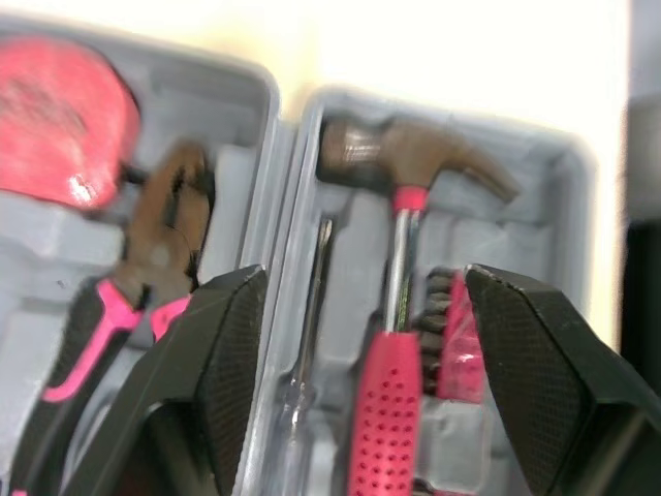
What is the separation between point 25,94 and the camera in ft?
0.482

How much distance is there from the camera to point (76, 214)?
149 millimetres

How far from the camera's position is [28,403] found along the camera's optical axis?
0.137 m

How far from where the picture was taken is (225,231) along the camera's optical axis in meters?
0.151

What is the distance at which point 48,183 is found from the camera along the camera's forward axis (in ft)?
0.476

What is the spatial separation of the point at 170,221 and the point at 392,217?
0.083 m

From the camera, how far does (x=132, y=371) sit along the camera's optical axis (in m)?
0.061

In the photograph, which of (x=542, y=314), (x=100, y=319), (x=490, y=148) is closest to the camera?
(x=542, y=314)

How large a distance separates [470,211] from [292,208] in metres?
0.072

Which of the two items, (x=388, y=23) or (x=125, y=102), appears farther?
(x=388, y=23)

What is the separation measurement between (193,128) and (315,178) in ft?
0.176

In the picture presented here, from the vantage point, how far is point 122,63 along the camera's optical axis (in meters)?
0.157

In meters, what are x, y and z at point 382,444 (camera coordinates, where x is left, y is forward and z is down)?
(-0.018, 0.140, 0.068)

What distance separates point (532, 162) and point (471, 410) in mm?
104

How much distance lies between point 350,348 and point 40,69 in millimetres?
152

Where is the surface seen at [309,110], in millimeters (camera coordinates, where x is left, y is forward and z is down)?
(8, 159, -53)

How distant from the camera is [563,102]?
191mm

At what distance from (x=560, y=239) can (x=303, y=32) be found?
0.142 m

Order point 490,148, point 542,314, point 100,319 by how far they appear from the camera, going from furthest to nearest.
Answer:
point 490,148 → point 100,319 → point 542,314

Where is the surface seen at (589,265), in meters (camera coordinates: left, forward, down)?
(-0.104, 0.163, 0.007)

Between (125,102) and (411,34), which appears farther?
(411,34)

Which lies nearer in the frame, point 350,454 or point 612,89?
point 350,454

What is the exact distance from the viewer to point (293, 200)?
0.505 ft
